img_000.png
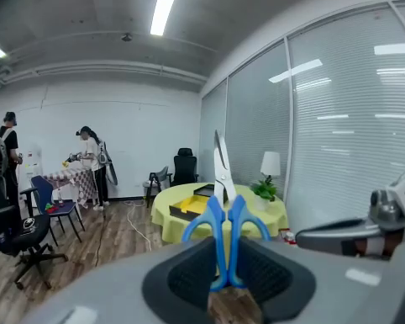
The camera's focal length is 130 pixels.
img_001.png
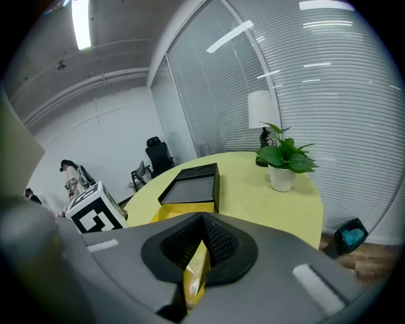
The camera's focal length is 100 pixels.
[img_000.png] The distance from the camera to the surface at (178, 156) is 2.95 metres.
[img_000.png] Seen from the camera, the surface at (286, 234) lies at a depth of 0.76 metres.
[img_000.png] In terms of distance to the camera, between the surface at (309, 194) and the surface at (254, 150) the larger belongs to the surface at (254, 150).
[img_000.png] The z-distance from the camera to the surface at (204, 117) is 2.79 metres.
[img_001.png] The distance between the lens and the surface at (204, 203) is 0.28 metres.
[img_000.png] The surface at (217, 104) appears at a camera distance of 2.24 metres.
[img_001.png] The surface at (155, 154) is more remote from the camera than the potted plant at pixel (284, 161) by 1.92 metres.
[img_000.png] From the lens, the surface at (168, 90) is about 2.88 metres away.
